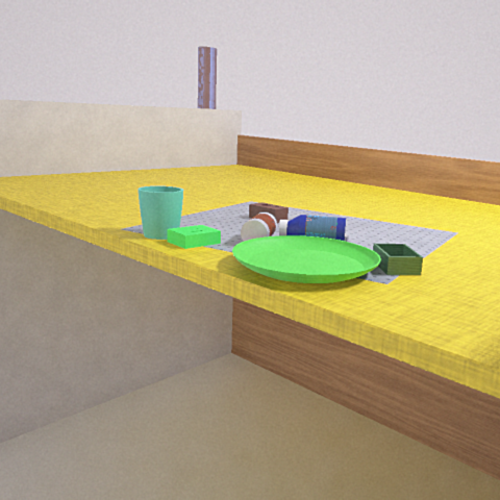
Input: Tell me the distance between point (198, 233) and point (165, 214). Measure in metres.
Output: about 0.07 metres
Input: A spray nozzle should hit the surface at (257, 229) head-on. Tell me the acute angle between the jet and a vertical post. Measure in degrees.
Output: about 89 deg
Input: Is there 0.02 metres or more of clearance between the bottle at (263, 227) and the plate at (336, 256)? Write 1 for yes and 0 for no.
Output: 0
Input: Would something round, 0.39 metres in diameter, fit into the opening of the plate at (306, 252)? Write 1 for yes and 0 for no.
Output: 0
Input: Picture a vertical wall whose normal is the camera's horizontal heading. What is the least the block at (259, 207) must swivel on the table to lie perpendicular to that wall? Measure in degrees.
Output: about 47 deg
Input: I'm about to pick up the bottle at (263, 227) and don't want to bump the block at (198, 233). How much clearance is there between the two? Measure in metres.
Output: about 0.04 metres
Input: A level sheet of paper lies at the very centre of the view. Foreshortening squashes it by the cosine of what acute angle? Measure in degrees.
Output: about 75 deg
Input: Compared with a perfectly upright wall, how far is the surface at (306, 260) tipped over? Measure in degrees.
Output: about 90 deg
